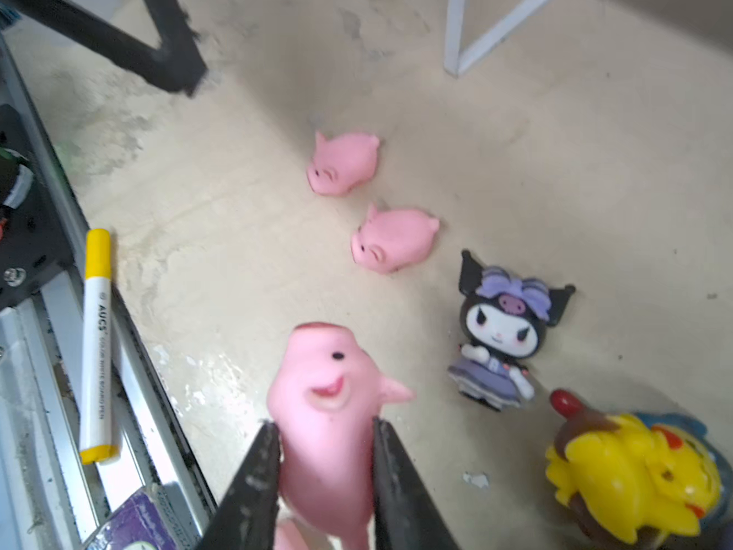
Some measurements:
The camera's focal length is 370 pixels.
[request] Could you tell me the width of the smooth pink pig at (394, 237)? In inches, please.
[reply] Roughly 1.6 inches
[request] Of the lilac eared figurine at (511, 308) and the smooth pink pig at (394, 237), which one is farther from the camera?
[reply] The smooth pink pig
